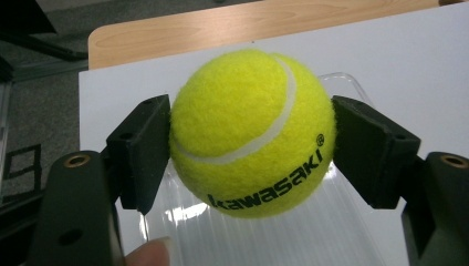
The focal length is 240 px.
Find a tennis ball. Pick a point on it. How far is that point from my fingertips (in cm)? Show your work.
Where the fingertips would meet: at (245, 122), depth: about 10.8 cm
Tennis ball: at (252, 133), depth: about 6.4 cm
Ahead = object depth - fingertip depth = 6.4 - 10.8 = -4.4 cm
Right of the fingertips: about 0.0 cm
Down from the fingertips: about 0.5 cm
Total distance = sqrt(ahead^2 + right^2 + down^2) = sqrt((-4.4)^2 + 0.0^2 + 0.5^2) = 4.4 cm
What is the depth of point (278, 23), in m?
0.349
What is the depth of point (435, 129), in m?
0.243
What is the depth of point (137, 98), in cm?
25.6
